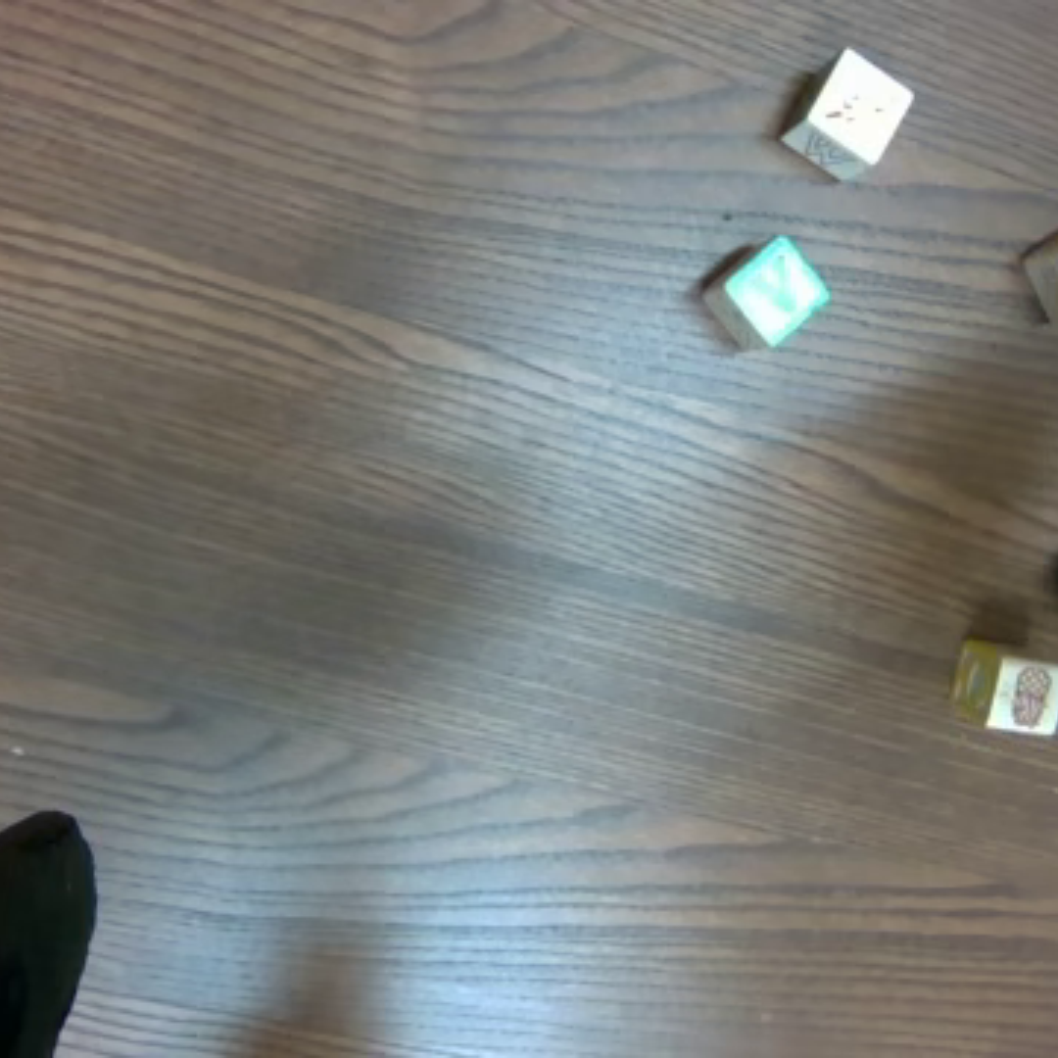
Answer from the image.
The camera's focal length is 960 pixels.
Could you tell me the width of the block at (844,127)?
33 mm
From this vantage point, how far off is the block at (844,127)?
337 mm
